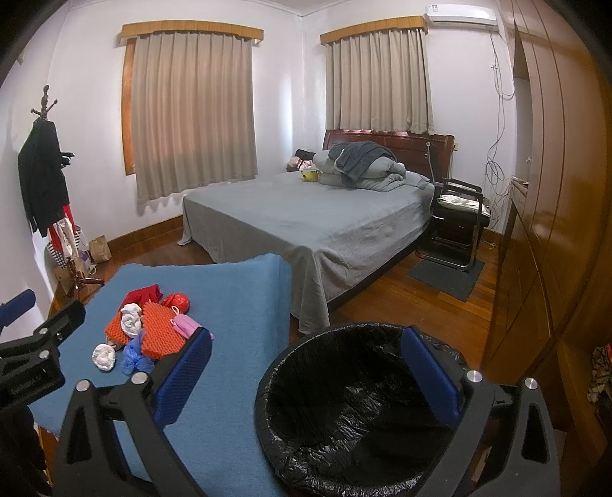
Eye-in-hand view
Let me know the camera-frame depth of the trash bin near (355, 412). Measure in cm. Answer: 37.8
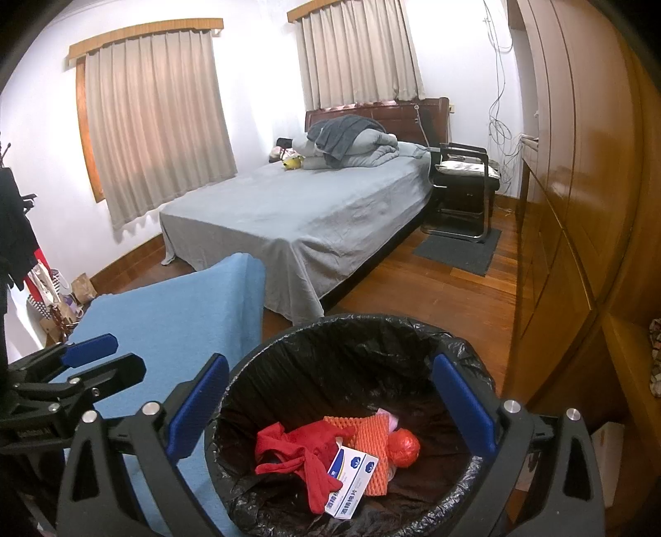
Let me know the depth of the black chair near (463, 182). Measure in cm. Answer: 138.1
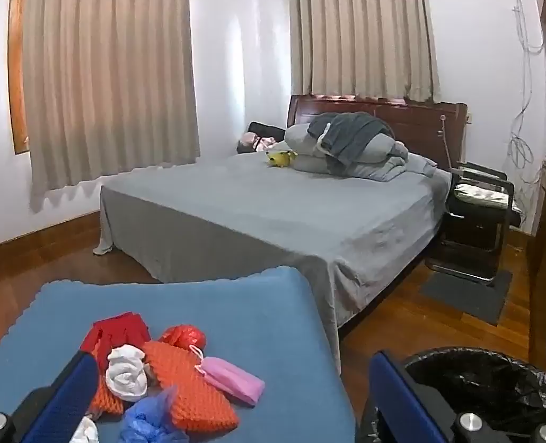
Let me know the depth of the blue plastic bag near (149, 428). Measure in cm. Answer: 28.9
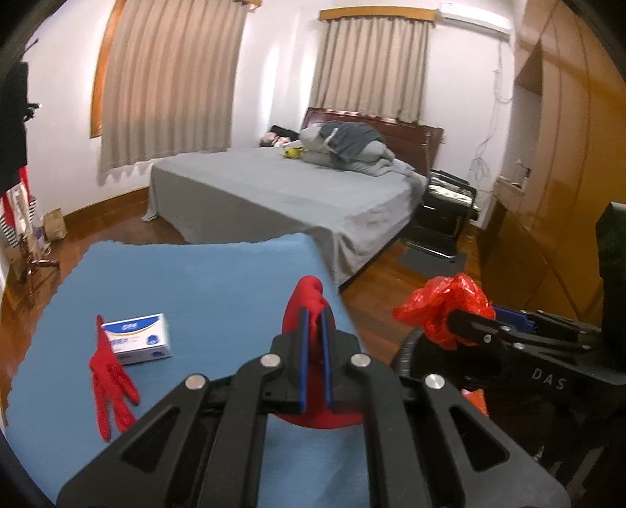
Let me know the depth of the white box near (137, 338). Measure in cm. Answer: 23.4
